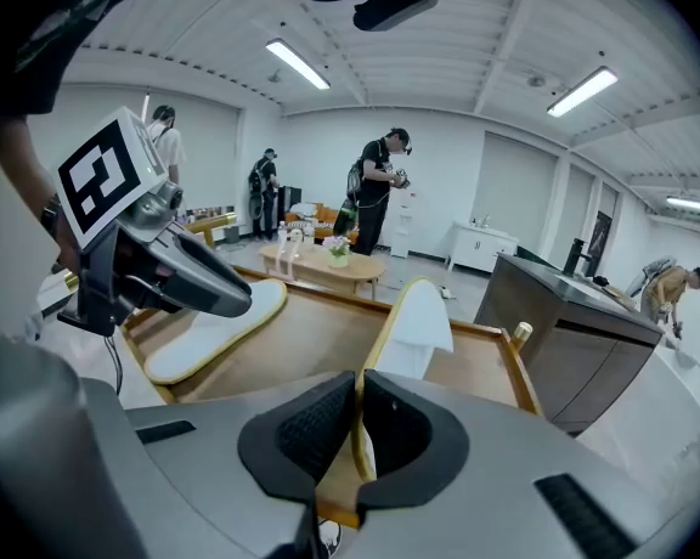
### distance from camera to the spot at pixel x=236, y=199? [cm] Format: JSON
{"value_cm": 320.4}

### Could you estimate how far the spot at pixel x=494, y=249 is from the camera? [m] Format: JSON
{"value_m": 2.399}

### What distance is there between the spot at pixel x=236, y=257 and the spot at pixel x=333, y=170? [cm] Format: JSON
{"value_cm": 235.9}

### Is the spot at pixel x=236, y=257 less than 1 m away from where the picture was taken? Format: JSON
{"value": false}

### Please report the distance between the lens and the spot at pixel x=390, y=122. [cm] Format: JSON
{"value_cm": 262.1}

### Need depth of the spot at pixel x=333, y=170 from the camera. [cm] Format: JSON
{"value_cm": 328.0}

